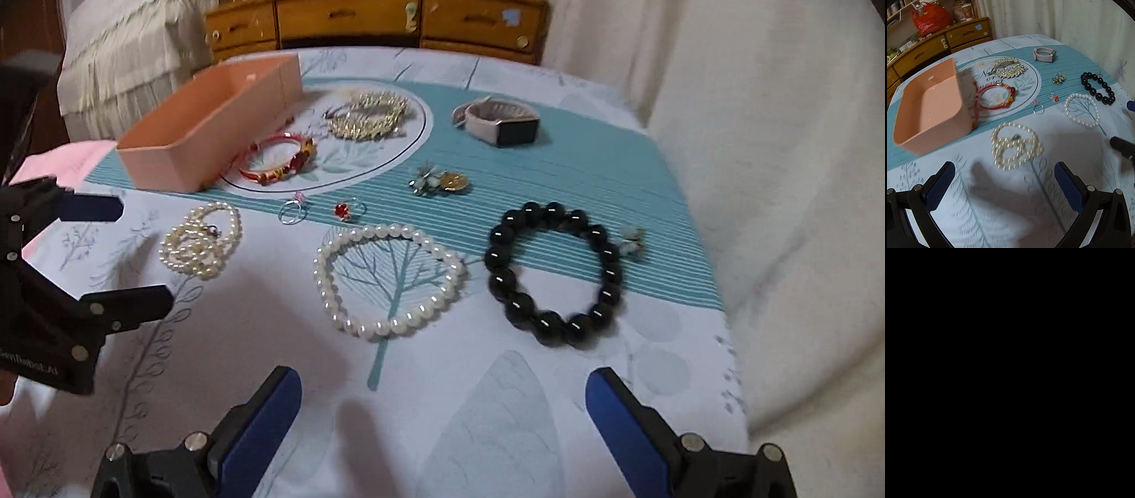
So how far away from us is the peach tray seen at <928, 114> in this picture? Give it in cm. Just the number. 18.0
how about pixel <910, 94>, is it farther than 40 cm from the camera no
Is pixel <1000, 131> further back in the scene than pixel <1016, 202>? yes
Which has more distance from the camera: pixel <1093, 78> or pixel <996, 153>? pixel <1093, 78>
Please report the distance between the lens and pixel <1012, 76>. Give it in cm. Just the number. 21.5
Need depth of pixel <1072, 219> from the camera. Give it in cm. Just the number. 8.9
how far the peach tray seen at <928, 114> from pixel <996, 153>
Give it in cm. Just the number. 15.3
